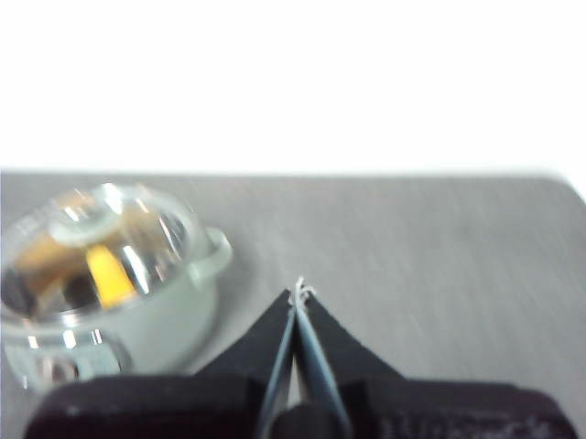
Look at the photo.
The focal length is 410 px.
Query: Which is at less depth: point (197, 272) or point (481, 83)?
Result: Point (197, 272) is the nearer one.
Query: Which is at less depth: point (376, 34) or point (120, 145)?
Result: Point (376, 34) is the nearer one.
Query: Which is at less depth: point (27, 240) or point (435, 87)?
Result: Point (27, 240) is the nearer one.
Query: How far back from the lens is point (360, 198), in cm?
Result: 77.5 cm, roughly.
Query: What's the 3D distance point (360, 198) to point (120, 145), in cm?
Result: About 52.0 cm apart.
